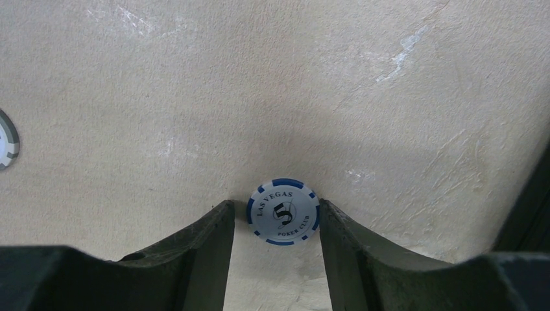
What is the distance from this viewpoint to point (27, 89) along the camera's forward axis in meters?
0.130

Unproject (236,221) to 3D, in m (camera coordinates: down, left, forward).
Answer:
(0.034, 0.024, 0.155)

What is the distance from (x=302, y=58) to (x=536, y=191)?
0.444 feet

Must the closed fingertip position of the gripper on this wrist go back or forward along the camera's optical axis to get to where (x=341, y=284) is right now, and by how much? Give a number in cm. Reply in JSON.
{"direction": "back", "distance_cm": 5.3}

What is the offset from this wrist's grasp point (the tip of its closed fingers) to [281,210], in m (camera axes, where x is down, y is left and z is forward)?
(0.001, -0.002, 0.002)

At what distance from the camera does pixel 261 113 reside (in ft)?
0.441

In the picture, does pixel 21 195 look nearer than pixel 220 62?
No

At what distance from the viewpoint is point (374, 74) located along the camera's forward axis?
0.128 metres

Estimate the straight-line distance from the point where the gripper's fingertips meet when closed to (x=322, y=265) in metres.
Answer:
0.049

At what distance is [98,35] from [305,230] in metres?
0.136

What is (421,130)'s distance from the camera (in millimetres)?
138

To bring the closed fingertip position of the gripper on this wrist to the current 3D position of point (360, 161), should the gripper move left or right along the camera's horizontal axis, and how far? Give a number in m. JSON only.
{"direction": "right", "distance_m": 0.043}

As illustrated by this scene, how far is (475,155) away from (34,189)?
0.232 m

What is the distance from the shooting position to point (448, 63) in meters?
0.127

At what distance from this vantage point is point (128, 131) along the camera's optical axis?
137 millimetres

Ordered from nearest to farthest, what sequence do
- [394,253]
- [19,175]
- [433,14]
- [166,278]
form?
1. [166,278]
2. [394,253]
3. [433,14]
4. [19,175]

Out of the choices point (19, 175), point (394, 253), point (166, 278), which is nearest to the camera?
point (166, 278)

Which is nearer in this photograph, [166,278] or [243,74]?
[166,278]

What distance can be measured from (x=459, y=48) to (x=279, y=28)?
81mm

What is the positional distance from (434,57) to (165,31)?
0.394 ft

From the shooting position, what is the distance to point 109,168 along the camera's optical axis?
144 millimetres

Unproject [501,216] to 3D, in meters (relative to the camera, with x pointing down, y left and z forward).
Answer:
(0.032, -0.123, 0.154)

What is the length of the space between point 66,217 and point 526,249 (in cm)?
24.3

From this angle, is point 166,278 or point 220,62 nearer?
point 166,278

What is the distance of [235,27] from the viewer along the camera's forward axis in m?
0.121

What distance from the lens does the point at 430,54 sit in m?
0.125

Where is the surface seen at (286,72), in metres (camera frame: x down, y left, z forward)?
(-0.039, -0.003, 0.128)
